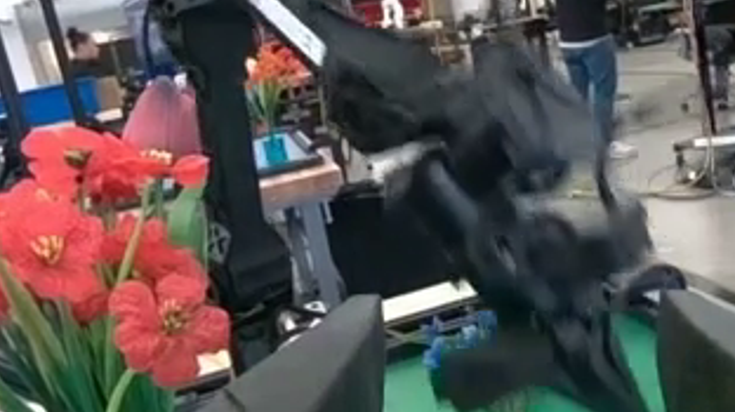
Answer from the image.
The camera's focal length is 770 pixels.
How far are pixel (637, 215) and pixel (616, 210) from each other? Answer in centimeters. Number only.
1.3
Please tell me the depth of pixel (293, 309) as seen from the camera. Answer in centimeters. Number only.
77.9
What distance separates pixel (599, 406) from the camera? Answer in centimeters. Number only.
45.9
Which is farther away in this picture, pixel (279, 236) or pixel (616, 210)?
pixel (279, 236)
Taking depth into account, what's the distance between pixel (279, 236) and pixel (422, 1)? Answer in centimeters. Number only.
451.2
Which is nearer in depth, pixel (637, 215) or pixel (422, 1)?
pixel (637, 215)
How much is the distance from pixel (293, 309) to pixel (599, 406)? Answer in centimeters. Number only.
38.7
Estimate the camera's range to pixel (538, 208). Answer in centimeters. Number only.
43.5
